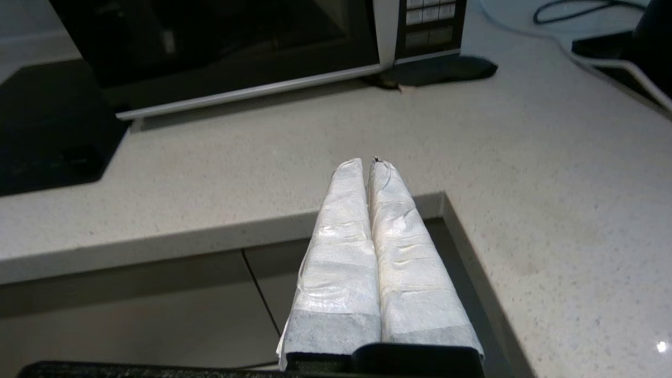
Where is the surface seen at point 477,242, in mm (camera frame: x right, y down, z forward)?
(121, 46, 313)

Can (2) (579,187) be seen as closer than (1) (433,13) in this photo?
Yes

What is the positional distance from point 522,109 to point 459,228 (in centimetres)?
19.2

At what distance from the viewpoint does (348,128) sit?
1.470 feet

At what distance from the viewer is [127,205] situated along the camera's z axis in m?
0.40

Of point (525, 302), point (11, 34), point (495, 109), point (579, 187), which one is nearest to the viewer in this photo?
point (525, 302)

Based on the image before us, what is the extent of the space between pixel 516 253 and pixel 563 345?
7.6cm

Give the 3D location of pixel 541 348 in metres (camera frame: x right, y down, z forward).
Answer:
(0.138, 0.108, 0.245)

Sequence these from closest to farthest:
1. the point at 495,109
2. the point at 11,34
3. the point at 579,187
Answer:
the point at 579,187 → the point at 495,109 → the point at 11,34

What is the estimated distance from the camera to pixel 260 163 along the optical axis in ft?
1.39

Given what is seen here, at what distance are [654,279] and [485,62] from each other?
329mm

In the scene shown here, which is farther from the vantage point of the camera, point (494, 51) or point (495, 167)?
point (494, 51)

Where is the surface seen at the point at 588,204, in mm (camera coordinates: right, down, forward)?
(226, 13, 328)

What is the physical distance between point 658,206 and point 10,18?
110.7cm

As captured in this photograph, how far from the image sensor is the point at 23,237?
0.38 m

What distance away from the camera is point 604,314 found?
0.846 ft

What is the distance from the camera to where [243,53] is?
457 mm

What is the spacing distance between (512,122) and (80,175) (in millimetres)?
525

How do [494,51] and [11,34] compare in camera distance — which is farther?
[11,34]

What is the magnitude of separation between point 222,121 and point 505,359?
429 millimetres

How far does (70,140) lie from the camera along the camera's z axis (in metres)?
0.51

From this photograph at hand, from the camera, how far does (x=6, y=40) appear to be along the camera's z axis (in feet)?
2.50

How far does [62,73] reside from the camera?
0.70 metres
